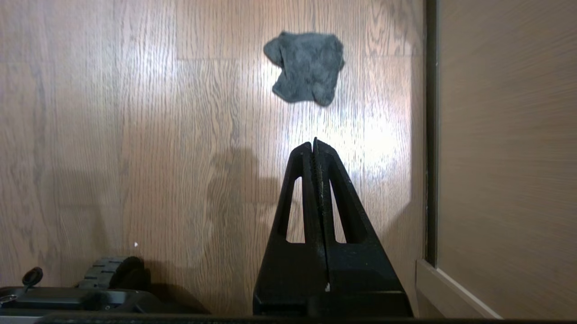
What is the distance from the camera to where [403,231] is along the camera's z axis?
59.2 cm

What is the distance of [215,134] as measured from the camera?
0.580 m

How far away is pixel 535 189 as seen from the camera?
1.032ft

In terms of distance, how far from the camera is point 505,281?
0.362m

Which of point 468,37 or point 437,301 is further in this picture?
point 437,301

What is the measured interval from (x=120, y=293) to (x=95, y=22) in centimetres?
52.2

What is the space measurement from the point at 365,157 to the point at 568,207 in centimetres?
33.4

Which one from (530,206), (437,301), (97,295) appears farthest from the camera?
(437,301)

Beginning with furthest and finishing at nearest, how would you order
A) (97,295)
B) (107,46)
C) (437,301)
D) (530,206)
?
(107,46)
(437,301)
(97,295)
(530,206)

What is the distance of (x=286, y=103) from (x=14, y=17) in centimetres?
57.7

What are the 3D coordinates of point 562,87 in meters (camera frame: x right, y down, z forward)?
(0.277, -0.073, 0.283)

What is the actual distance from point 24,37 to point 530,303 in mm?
948

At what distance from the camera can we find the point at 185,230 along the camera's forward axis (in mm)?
584

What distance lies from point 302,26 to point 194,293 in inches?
23.10

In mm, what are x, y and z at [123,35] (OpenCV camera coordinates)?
(-332, -254, 579)

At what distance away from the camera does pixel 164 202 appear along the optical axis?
1.912ft

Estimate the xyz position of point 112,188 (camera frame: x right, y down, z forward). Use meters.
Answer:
(-0.356, 0.057, 0.583)

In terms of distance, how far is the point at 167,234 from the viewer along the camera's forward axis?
58.4 cm

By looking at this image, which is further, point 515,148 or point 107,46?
point 107,46

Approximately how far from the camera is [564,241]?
28.1cm

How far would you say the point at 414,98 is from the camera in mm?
584

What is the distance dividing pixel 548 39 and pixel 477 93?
0.122 meters

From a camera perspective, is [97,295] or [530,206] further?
[97,295]
